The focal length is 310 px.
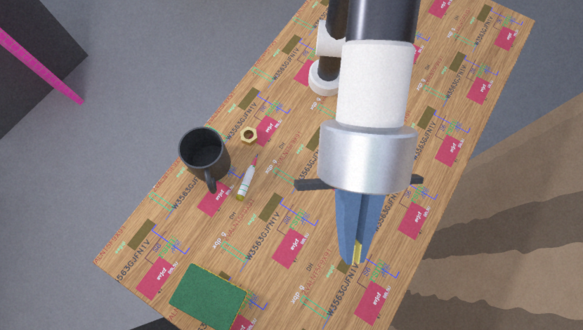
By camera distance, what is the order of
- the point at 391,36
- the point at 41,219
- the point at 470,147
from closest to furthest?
the point at 391,36 < the point at 470,147 < the point at 41,219

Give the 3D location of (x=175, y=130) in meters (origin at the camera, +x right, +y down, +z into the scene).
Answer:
(-0.606, -0.179, 1.640)

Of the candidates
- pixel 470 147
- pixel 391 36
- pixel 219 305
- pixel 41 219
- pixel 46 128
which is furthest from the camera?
pixel 46 128

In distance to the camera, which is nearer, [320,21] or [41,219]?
[320,21]

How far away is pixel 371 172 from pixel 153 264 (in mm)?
495

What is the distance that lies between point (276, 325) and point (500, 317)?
486mm

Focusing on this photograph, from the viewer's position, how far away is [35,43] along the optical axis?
149.3 cm

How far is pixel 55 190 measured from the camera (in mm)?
1519

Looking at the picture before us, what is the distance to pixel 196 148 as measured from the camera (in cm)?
61.8

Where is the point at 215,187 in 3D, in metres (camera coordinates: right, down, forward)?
(-0.140, 0.042, 0.582)

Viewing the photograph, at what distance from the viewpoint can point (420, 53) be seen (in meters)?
0.73

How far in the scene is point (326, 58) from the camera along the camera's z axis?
0.59 meters

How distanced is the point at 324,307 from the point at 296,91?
436mm

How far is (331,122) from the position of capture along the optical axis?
0.796 ft

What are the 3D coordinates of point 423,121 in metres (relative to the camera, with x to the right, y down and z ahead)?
(0.282, -0.093, 0.672)

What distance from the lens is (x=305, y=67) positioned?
708 millimetres

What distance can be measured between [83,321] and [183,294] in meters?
1.17

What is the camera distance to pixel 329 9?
0.51m

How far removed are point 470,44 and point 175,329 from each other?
1.35 m

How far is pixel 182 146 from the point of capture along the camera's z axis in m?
0.56

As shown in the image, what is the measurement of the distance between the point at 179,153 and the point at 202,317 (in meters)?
0.28

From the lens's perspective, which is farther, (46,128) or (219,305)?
(46,128)

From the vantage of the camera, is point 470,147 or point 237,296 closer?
point 237,296
